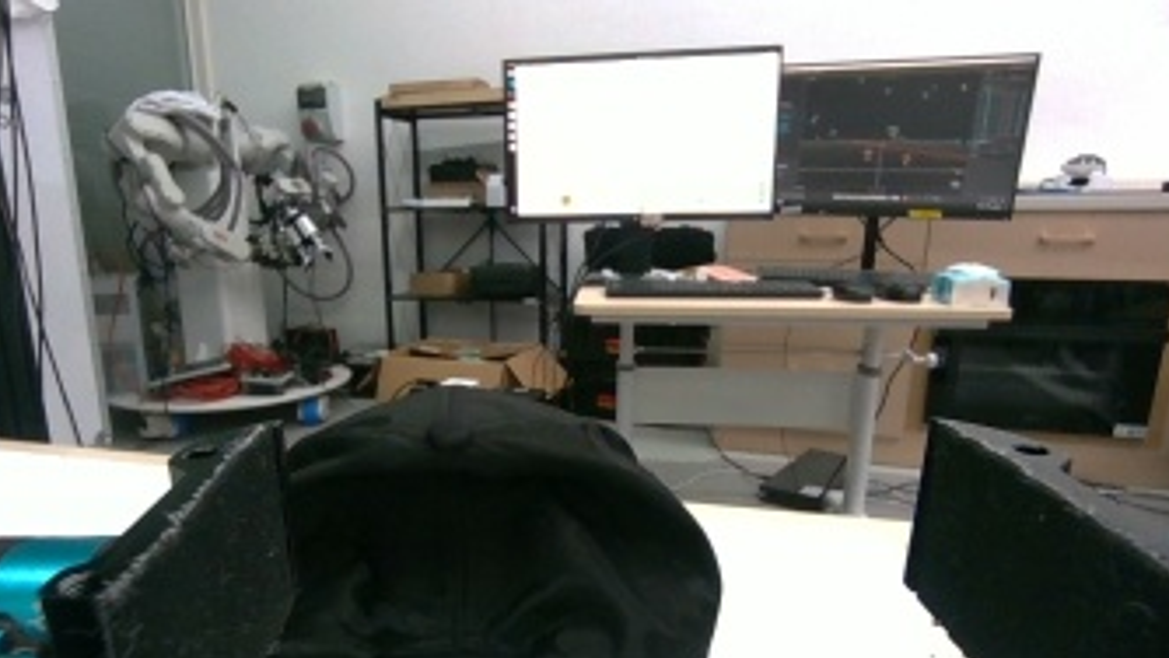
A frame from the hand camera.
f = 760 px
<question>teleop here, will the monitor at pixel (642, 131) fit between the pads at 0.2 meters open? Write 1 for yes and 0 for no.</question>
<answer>0</answer>
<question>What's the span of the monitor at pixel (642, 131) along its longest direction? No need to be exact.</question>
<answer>0.6 meters</answer>
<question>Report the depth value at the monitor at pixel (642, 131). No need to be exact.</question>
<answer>1.7 meters</answer>
